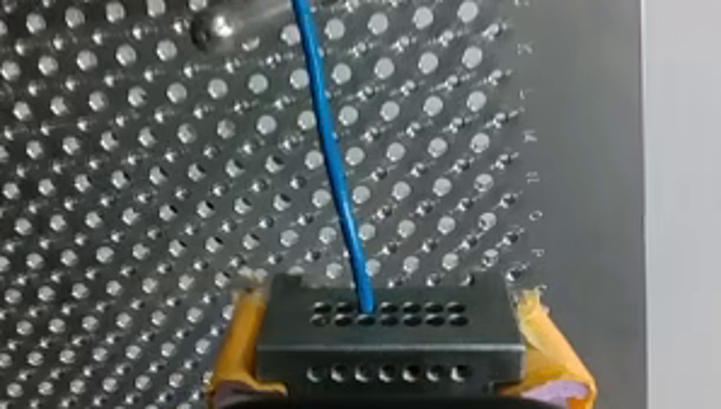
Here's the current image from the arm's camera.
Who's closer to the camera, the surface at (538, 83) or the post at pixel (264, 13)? post at pixel (264, 13)
